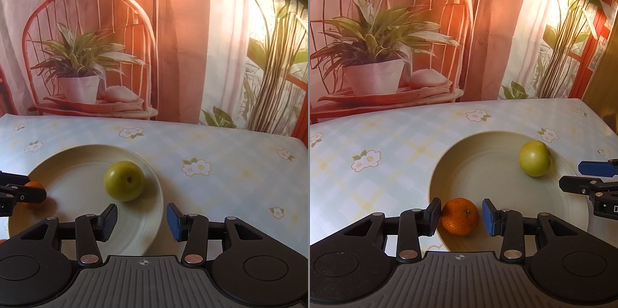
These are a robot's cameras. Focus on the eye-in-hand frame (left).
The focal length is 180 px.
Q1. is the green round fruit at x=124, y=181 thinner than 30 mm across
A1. no

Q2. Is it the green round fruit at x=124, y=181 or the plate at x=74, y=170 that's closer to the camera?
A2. the green round fruit

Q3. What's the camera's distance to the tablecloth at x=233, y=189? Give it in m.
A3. 0.220 m

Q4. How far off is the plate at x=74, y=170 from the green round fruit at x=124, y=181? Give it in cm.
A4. 10.3 cm

